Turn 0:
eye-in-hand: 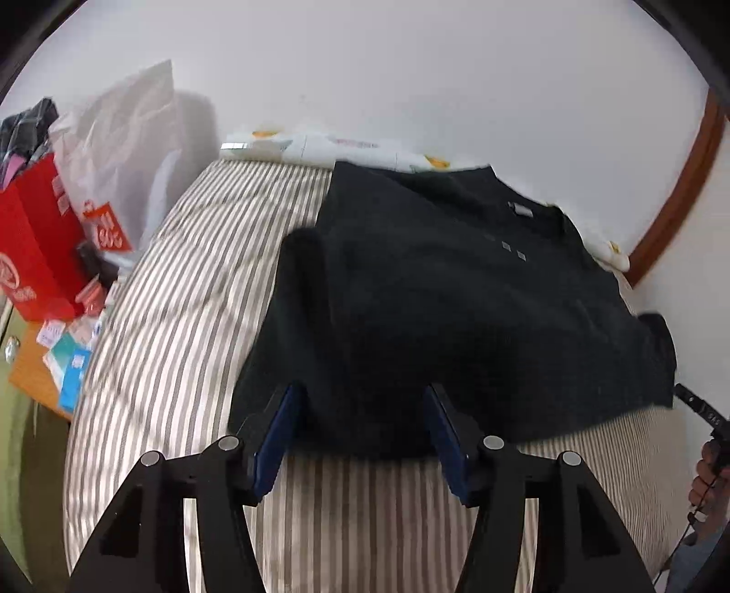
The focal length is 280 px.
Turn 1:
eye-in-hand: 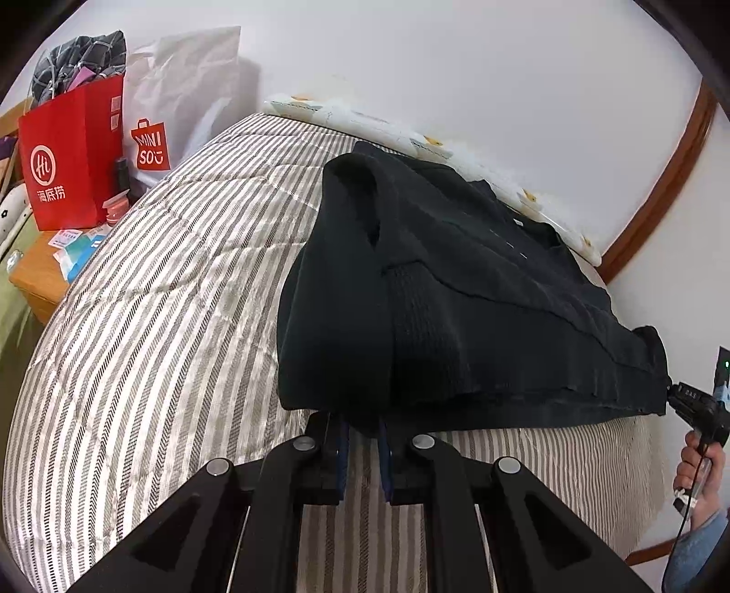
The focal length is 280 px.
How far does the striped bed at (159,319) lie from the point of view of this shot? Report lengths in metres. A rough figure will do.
0.12 m
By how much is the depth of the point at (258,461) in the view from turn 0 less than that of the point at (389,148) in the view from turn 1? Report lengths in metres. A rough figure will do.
0.35 m
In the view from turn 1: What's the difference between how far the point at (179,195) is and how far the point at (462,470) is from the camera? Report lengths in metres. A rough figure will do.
0.12 m
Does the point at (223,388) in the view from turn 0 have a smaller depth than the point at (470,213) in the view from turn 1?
yes
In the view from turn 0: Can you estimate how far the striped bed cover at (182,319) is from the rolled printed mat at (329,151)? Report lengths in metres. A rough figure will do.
0.27 m
